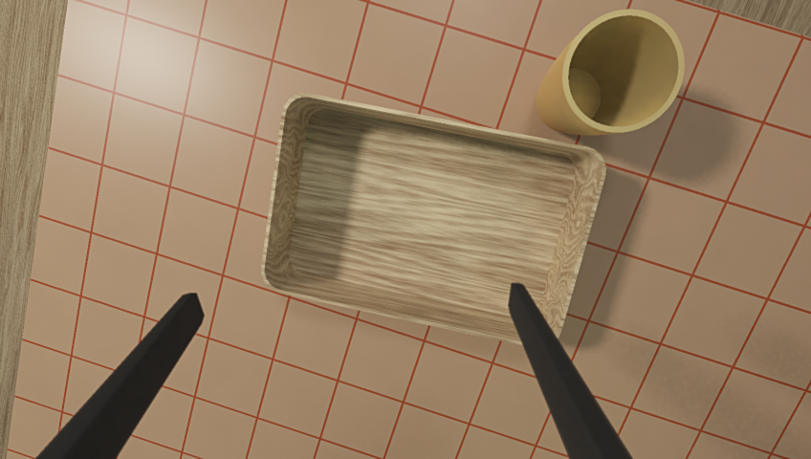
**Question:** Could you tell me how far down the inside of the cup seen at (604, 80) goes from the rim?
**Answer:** 63 millimetres

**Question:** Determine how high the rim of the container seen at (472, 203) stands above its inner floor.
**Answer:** 38 millimetres

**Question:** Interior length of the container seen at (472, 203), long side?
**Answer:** 172 millimetres

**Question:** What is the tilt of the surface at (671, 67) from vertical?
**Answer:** 1 deg

